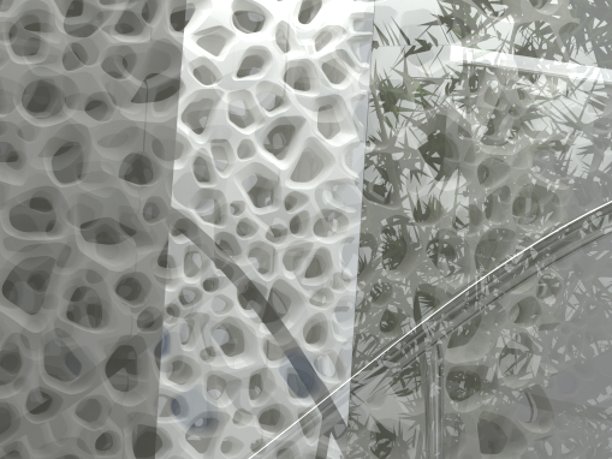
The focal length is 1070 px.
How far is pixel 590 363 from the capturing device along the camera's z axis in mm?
1223

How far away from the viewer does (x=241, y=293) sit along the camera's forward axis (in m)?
1.06

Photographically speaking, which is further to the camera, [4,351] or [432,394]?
[432,394]

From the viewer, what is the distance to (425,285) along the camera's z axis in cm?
114

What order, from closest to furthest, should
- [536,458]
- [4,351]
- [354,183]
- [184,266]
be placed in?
1. [4,351]
2. [184,266]
3. [354,183]
4. [536,458]

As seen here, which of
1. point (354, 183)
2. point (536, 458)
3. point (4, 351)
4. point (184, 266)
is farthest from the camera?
point (536, 458)

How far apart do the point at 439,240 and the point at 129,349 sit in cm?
35

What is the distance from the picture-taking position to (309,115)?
1.09 metres

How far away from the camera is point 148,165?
1023 mm

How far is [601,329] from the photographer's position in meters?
1.23

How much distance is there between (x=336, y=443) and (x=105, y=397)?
9.8 inches

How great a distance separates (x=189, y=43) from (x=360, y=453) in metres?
0.45

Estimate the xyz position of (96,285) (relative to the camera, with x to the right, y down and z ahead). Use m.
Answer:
(-0.20, 0.05, 1.00)

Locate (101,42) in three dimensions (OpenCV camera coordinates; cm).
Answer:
(-19, -18, 101)

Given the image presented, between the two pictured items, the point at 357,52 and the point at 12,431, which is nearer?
the point at 12,431

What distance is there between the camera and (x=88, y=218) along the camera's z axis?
39.3 inches

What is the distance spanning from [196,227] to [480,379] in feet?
1.17

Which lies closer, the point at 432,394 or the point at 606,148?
the point at 432,394

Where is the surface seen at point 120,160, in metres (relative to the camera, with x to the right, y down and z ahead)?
(-0.18, -0.07, 1.01)

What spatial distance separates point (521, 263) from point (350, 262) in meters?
0.21

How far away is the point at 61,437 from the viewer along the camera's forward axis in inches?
38.5

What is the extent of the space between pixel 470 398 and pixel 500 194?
0.73 feet

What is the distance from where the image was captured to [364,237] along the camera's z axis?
1.11 meters
